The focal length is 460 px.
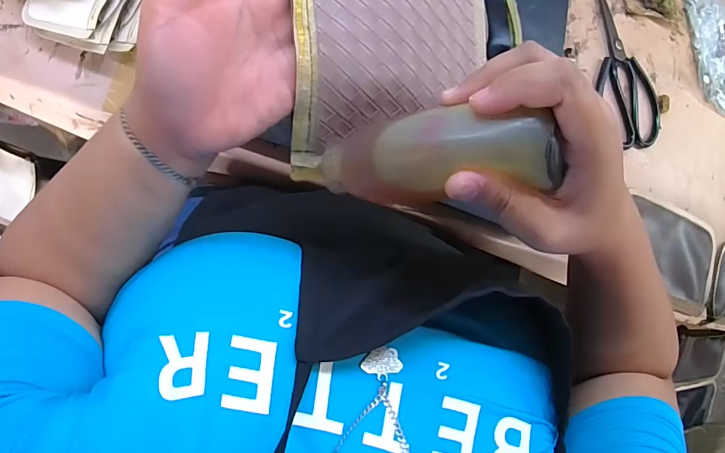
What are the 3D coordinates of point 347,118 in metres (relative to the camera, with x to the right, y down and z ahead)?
(-0.008, -0.061, 0.252)

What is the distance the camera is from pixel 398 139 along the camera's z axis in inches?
8.46

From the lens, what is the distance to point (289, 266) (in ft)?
0.88

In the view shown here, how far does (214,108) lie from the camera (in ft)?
0.72

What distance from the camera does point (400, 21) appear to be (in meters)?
0.24

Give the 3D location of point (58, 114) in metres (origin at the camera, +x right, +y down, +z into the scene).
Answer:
(-0.326, -0.113, 0.400)

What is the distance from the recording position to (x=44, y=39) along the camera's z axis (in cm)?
37.2

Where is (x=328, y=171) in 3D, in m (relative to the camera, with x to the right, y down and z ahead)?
(-0.018, -0.030, 0.249)

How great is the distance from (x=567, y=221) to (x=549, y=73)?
0.239 feet

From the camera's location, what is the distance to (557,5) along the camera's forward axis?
0.44 metres

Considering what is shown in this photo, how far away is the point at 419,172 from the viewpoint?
21.5 centimetres

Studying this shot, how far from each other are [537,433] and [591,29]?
45.1 cm

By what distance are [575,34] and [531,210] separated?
37.8 cm

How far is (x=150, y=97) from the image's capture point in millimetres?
205

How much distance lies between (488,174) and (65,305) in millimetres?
251

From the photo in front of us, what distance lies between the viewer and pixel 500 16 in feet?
1.36
